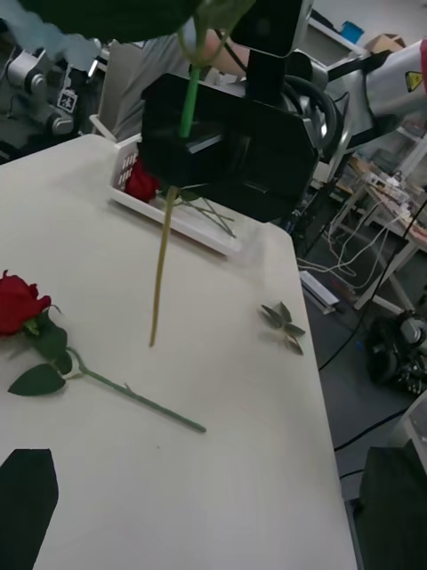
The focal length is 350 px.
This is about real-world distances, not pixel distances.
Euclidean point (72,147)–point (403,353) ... 224 centimeters
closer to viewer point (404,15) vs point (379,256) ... Point (379,256)
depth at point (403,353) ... 225 centimeters
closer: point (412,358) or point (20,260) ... Point (20,260)
